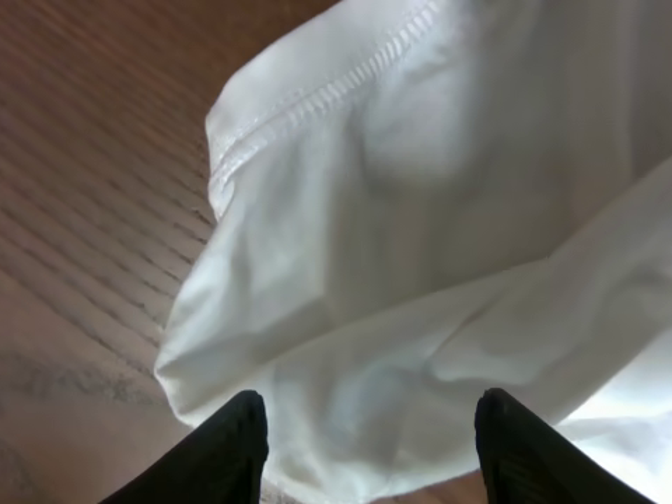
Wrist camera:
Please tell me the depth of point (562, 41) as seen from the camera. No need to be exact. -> 12 cm
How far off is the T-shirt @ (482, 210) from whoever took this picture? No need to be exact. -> 13 cm
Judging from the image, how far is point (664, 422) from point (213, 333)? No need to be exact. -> 14 cm
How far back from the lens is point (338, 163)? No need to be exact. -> 13 cm
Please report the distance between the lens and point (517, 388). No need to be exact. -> 13 cm
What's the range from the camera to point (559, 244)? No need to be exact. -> 13 cm
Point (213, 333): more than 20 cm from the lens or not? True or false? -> false
